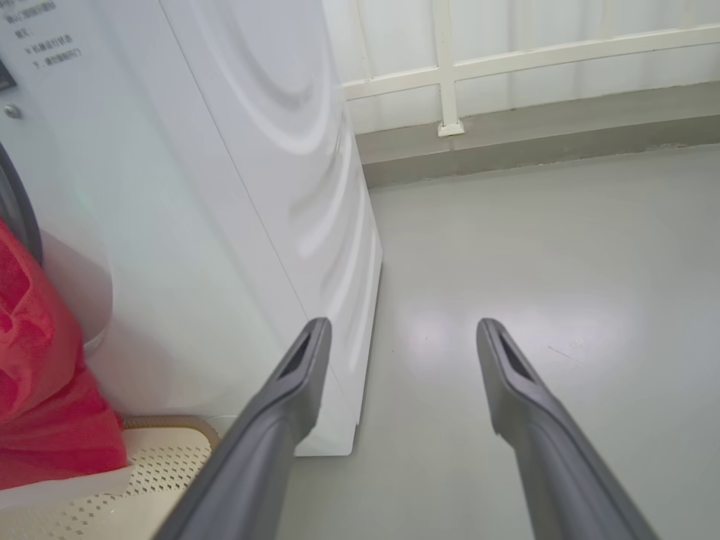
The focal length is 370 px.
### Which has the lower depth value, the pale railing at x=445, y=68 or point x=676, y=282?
point x=676, y=282

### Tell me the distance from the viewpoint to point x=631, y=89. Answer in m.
0.962 m

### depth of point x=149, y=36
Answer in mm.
189 mm

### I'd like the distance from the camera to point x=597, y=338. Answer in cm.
49.2 cm

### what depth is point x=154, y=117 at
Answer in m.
0.194 m

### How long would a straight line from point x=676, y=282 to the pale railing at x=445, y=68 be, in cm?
67.4 cm

